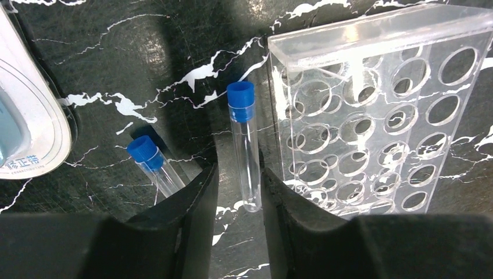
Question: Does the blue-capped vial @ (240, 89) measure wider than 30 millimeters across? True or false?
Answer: False

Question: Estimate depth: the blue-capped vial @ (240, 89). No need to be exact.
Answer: ~4 inches

